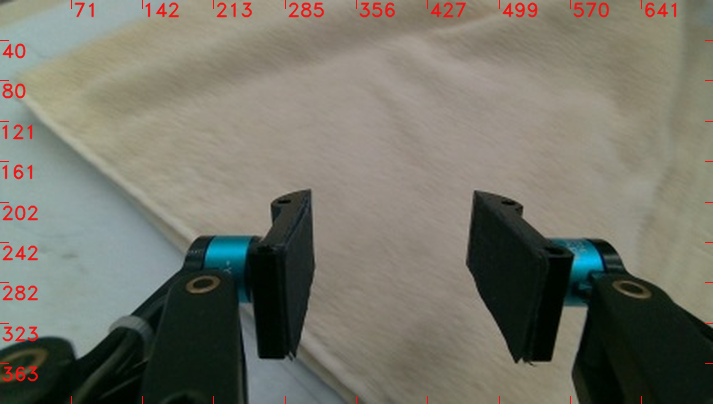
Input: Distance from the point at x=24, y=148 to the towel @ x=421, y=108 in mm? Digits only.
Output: 226
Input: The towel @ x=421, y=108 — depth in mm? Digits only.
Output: 226
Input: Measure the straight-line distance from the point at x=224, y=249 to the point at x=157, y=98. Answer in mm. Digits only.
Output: 183
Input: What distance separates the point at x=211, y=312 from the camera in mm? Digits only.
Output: 61
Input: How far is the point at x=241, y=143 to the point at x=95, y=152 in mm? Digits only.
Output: 80
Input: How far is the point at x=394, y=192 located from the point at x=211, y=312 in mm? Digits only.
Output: 133
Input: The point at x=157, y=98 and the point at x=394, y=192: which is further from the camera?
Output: point at x=157, y=98
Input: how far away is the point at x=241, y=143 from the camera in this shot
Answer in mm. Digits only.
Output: 201
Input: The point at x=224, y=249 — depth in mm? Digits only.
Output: 81
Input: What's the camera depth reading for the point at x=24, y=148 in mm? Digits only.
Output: 198
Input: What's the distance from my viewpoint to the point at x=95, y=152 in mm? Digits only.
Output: 198
